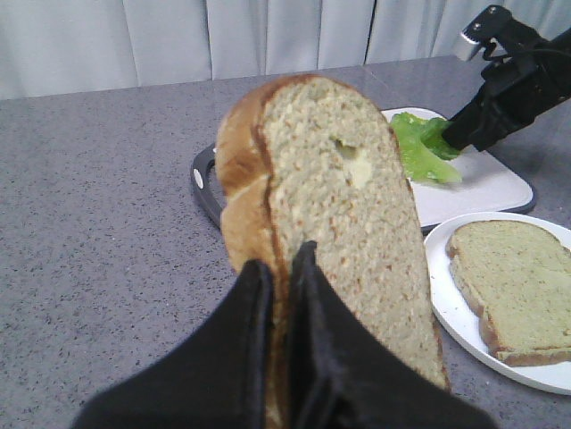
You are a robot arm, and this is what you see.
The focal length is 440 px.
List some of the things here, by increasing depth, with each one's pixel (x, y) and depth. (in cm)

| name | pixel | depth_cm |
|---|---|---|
| white round plate | [450, 307] | 35.6 |
| white cutting board | [486, 185] | 49.2 |

